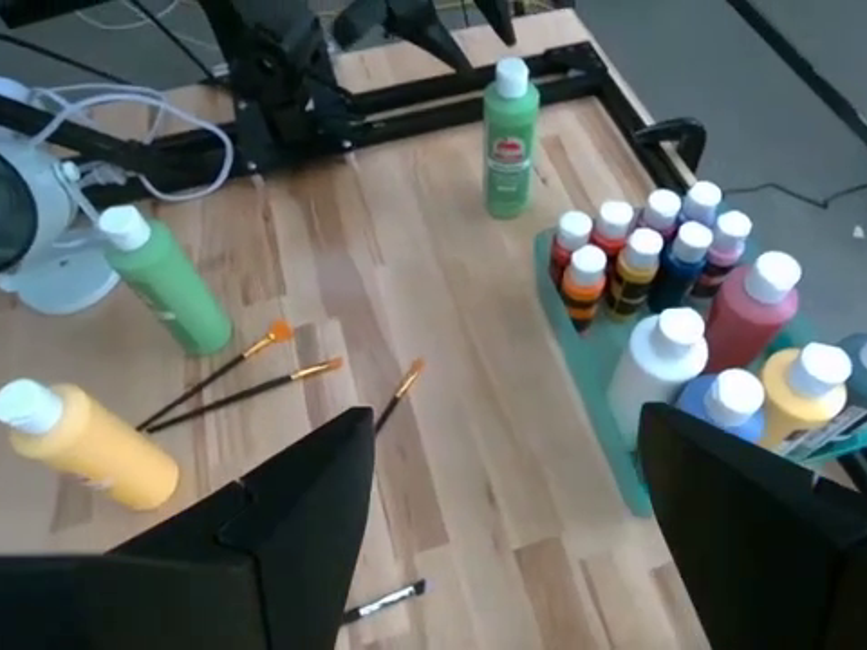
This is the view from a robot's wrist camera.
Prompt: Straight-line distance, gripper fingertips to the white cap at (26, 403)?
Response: Around 35.5 cm, I'd say.

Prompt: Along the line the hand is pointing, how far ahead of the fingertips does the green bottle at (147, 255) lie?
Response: Approximately 32.3 cm.

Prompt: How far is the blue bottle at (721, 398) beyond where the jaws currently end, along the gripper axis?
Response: Around 19.7 cm to go.

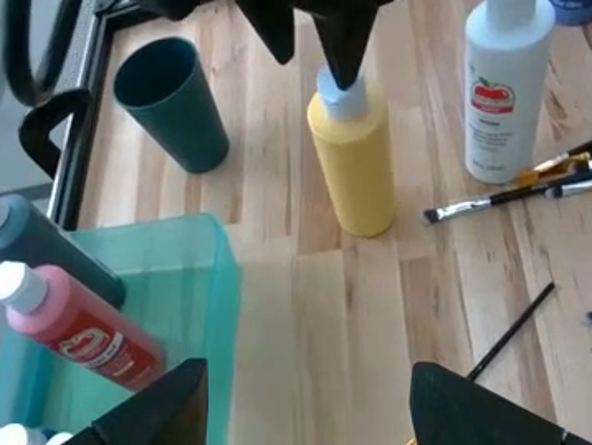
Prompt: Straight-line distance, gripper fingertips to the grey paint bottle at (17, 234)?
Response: Around 33.3 cm, I'd say.

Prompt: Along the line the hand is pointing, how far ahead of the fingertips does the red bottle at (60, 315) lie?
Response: Approximately 21.5 cm.

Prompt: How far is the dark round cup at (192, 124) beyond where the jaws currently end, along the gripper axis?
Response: Around 39.9 cm to go.

